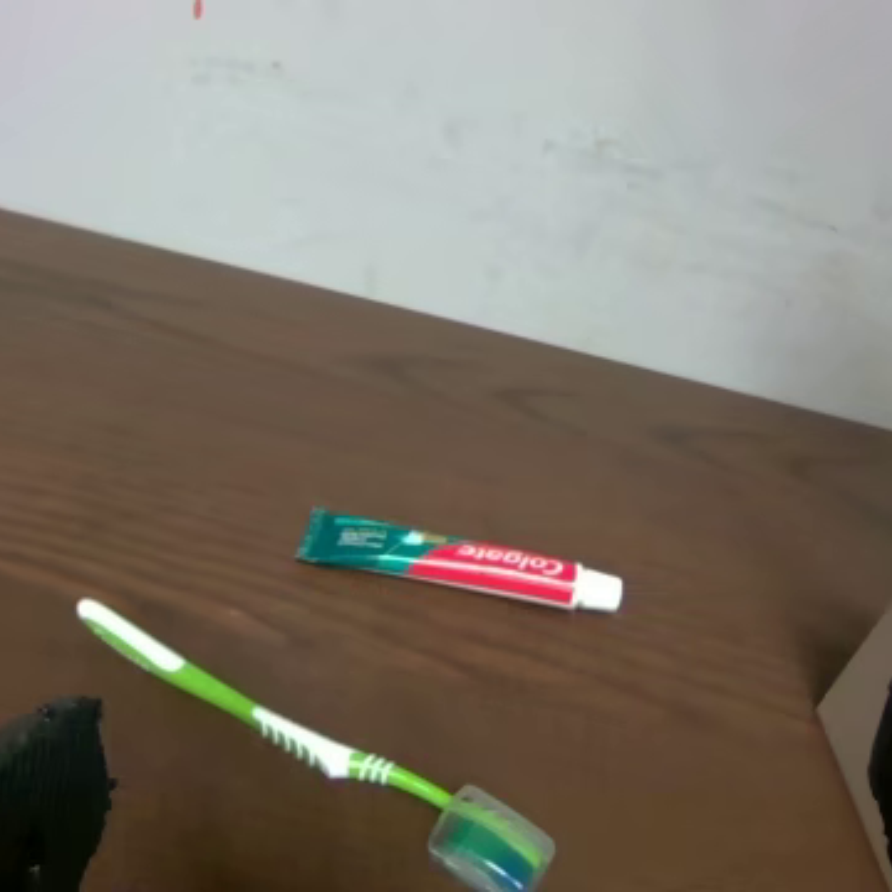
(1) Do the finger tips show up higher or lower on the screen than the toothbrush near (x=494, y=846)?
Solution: higher
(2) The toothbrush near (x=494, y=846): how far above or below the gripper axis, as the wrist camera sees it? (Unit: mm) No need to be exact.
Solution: down by 151 mm
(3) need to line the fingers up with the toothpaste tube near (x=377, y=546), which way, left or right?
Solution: left
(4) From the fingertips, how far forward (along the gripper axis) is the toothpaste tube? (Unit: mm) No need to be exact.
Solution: 235 mm
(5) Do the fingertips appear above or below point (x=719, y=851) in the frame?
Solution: above
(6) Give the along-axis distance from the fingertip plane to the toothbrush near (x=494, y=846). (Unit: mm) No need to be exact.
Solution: 100 mm
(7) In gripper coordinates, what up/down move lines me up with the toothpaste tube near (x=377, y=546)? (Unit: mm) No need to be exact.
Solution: down by 127 mm
